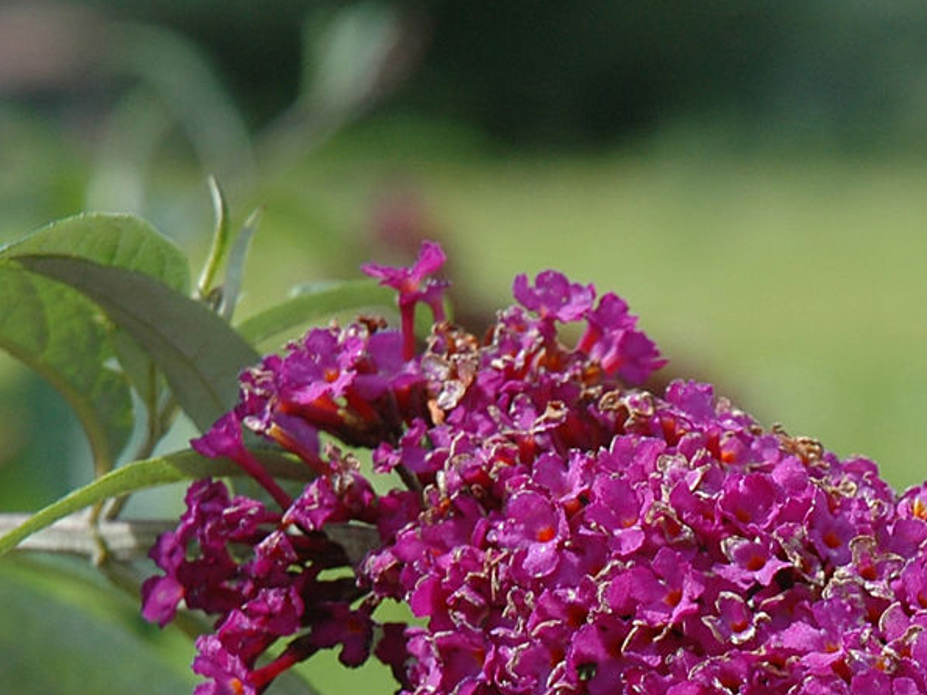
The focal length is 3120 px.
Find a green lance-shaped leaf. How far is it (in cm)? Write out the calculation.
Pixel: (152, 324)
Endpoints: (17, 244), (237, 381)
Apparent size = √((237 - 17)² + (381 - 244)²) = 259 px
True size ≈ 2.9 cm
Distance from the camera = focal length · true size / apparent size = 3120 · 2.9 / 259 = 34.9 cm
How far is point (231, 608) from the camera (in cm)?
34.5
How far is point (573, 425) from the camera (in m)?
0.344
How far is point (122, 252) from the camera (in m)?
0.340
